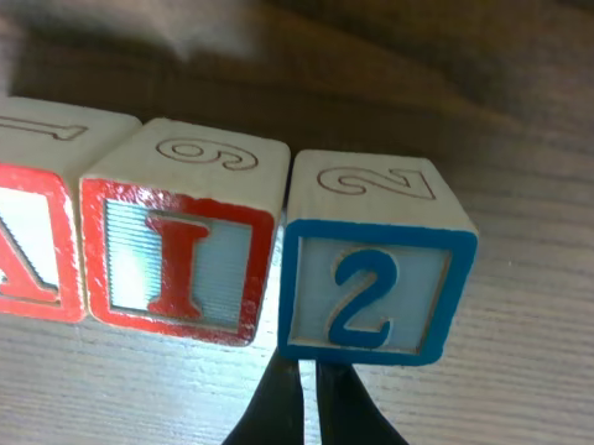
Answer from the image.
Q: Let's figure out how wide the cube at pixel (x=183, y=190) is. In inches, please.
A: 1.1
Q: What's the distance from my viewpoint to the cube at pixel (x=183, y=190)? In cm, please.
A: 5.8
